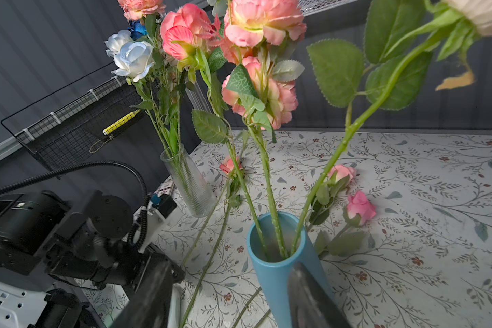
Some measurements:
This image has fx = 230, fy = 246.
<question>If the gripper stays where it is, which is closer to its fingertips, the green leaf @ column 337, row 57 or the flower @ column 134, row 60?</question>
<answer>green leaf</answer>
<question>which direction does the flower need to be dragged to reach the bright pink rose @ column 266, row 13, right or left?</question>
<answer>right</answer>
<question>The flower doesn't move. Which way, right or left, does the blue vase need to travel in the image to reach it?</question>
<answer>left</answer>
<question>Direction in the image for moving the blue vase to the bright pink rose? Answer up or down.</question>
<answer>up</answer>
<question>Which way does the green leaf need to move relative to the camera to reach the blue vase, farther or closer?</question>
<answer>farther</answer>
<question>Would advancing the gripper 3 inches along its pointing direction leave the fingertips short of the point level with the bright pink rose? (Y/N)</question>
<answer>Y</answer>
